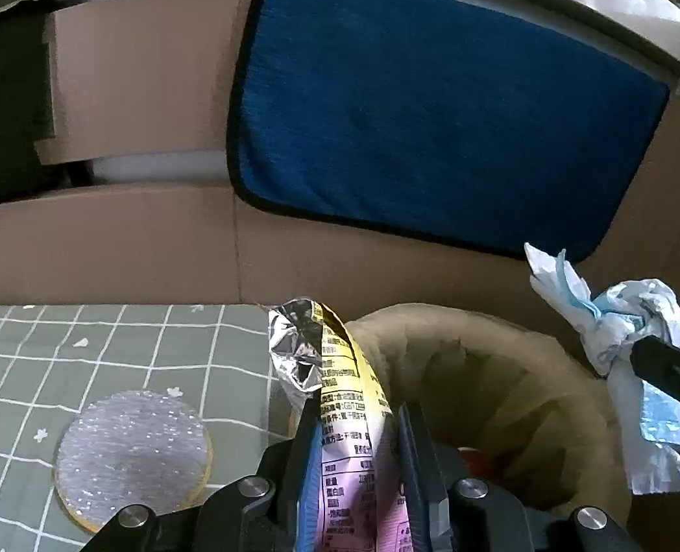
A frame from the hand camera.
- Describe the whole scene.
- A black gripper holds a shiny packet in front of an open, lined container. To the left is a table with a round silvery disc on it, and a blue cloth with a dark border hangs on the brown panels behind. On the right, another dark gripper tip holds something crumpled in white and light blue.
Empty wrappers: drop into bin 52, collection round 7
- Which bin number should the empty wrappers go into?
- The empty wrappers should go into bin 52.
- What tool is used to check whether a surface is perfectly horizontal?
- A spirit level
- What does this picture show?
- It shows a gripper holding a printed packet near an open container, beside a table with a round glittery disc.
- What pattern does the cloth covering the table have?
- It has a grid of white lines with small white flower-like shapes.
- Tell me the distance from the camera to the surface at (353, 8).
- 22.5 cm.
